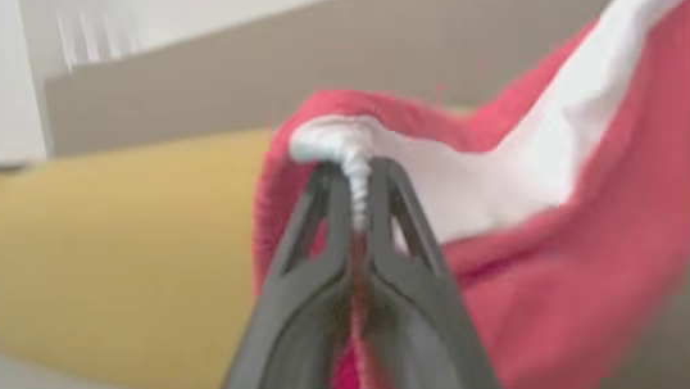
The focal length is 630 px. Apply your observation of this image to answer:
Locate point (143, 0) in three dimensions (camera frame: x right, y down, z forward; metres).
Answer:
(-0.566, -0.544, 1.717)

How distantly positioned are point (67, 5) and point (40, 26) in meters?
0.097

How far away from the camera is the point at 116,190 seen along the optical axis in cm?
103.2

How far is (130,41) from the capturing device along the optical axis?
1.777 m

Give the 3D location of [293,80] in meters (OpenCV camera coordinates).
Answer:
(-0.095, -0.210, 1.136)

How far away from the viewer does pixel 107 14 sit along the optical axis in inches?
69.32

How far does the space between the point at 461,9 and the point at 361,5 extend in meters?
0.182

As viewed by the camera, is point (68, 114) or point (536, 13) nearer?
point (536, 13)

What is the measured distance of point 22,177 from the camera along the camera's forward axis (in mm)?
1289

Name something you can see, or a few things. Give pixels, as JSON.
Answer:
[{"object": "white band", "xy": [563, 130]}]

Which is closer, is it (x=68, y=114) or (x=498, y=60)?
(x=498, y=60)

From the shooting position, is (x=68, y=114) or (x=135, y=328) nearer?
(x=135, y=328)

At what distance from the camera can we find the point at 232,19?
1.527 metres

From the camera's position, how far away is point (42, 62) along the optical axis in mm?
1646

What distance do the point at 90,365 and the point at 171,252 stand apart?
0.332 m

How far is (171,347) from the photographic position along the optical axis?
960mm

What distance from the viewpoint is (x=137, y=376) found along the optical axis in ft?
3.362

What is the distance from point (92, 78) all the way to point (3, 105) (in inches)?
16.60
